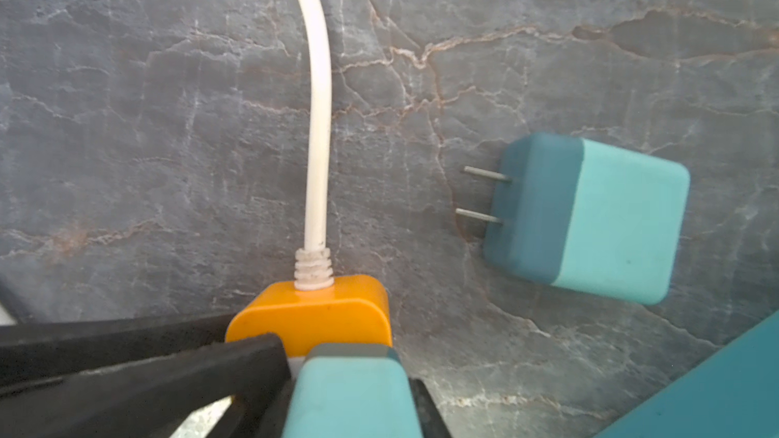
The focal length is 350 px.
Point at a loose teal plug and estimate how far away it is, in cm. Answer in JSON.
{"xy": [589, 220], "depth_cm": 9.9}
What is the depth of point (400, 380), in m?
0.078
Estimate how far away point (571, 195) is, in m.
0.099
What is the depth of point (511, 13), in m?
0.128
